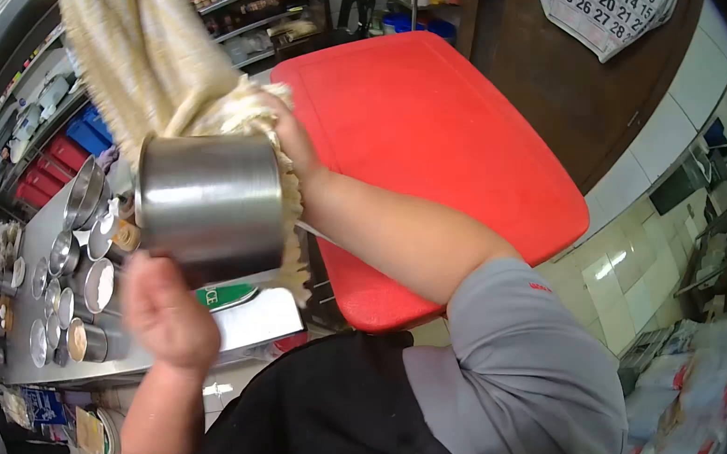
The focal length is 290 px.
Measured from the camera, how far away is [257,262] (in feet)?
0.641

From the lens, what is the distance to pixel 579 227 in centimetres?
38.7

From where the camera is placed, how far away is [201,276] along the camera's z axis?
17.3 centimetres

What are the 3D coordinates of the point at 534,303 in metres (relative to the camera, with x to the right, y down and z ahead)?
(0.148, 0.063, 0.207)

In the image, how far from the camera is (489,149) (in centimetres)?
45.1

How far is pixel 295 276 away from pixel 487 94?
529 millimetres

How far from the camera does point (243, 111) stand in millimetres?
197

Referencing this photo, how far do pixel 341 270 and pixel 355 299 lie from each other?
4.6cm

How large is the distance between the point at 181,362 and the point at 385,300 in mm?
260

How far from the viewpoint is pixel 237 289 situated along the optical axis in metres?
0.545

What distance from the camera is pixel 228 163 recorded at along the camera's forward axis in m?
0.171

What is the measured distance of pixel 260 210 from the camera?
0.588 feet

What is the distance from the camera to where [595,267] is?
4.397ft

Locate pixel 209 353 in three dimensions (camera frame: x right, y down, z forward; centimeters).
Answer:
(-11.6, 9.6, 17.9)

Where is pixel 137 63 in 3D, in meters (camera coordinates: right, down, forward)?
(-0.226, -0.173, 0.190)

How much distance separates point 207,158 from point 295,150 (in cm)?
7.5
